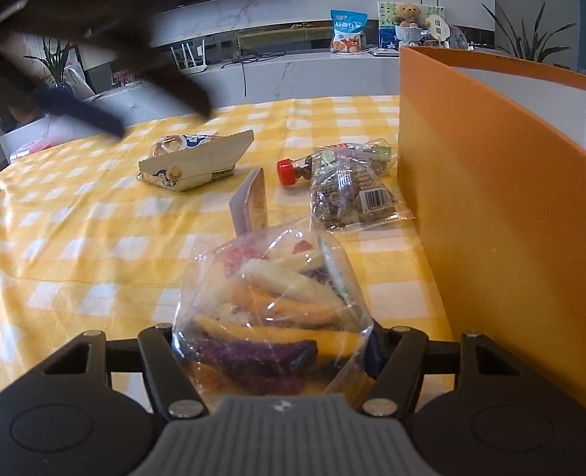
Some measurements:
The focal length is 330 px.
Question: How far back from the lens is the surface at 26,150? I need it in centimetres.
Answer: 148.2 centimetres

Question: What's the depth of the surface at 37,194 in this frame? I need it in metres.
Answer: 0.343 metres

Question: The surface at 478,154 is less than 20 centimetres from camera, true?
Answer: yep

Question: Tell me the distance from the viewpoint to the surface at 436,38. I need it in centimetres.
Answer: 137.3 centimetres

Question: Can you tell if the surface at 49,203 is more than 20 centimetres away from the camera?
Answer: yep

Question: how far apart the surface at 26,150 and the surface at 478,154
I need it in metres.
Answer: 2.245 metres

